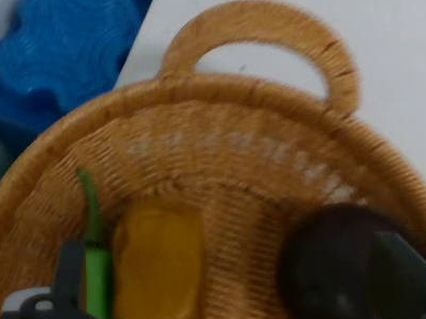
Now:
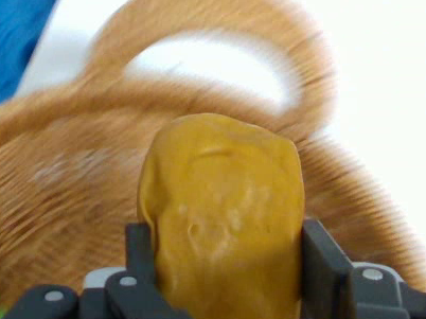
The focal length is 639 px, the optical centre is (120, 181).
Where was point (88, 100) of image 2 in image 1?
[166, 91]
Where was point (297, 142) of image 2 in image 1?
[334, 122]
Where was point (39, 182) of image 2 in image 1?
[129, 156]
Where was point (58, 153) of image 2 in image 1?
[144, 133]
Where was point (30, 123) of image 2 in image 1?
[123, 109]
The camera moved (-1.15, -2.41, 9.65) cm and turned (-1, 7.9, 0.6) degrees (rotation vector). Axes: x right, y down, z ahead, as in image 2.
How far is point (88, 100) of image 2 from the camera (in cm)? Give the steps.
Match in image 1: (166, 91)
Lens distortion: small
Without the rotation = (166, 91) rotated by (1, -7.9, -0.6) degrees = (77, 80)
Shift in y = 80 - 100 = -20 px
Pixels from centre = 80 - 181 = -101 px
Depth = (focal length * move down - pixels from centre * move ahead) / shift = (639 * (-2.41) - (-101) * 9.65) / (-20) = (-1539.99 - (-974.65)) / (-20) = -565.34 / (-20) = 28.3 cm
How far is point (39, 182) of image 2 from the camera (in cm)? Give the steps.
Match in image 1: (129, 156)
Lens distortion: small
Without the rotation = (129, 156) rotated by (1, -7.9, -0.6) degrees = (40, 145)
Shift in y = 145 - 182 = -37 px
Pixels from centre = 145 - 181 = -36 px
Depth = (focal length * move down - pixels from centre * move ahead) / shift = (639 * (-2.41) - (-36) * 9.65) / (-37) = (-1539.99 - (-347.4)) / (-37) = -1192.59 / (-37) = 32.2 cm
